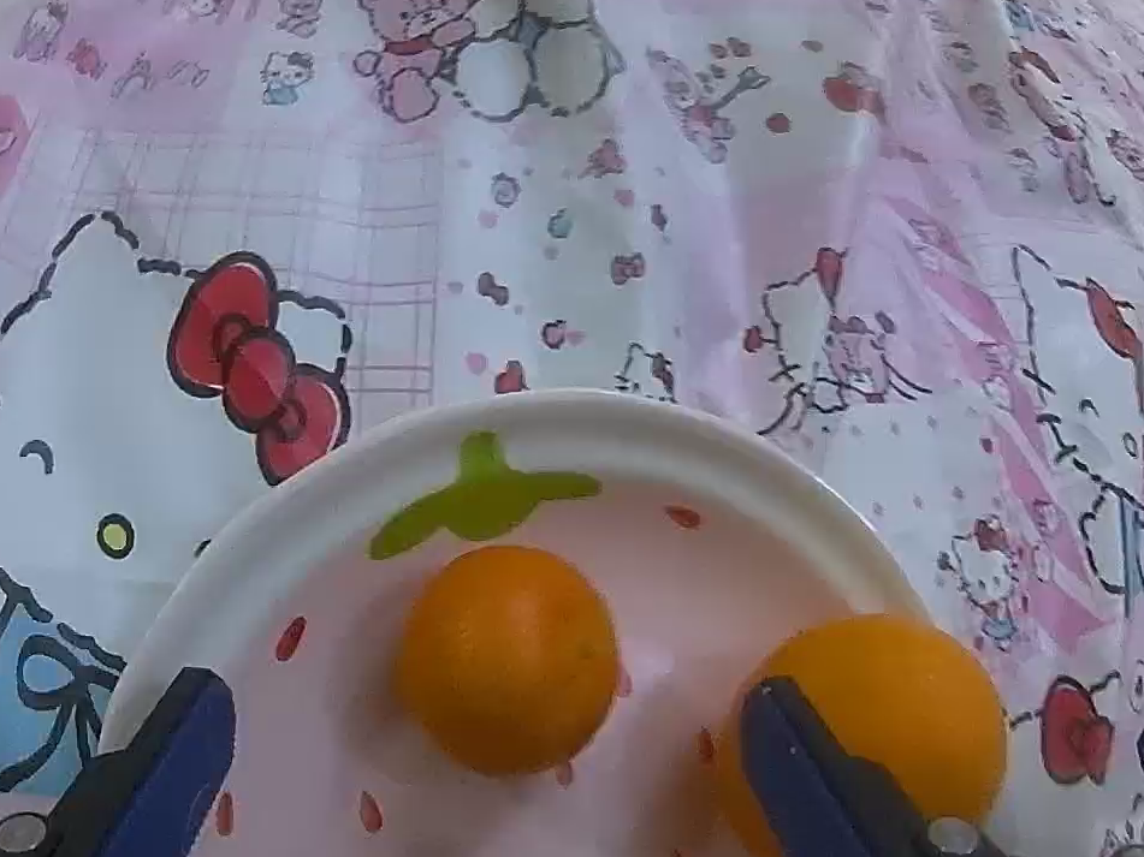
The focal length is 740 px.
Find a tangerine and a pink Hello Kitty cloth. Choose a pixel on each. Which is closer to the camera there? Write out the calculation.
Tangerine: pixel (510, 655), depth ≈ 13.0 cm
Pink Hello Kitty cloth: pixel (416, 58), depth ≈ 19.6 cm
Comparison: 13.0 < 19.6
Closer: tangerine
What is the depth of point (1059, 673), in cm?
16.9
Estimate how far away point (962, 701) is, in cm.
11.9
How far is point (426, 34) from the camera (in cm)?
20.0
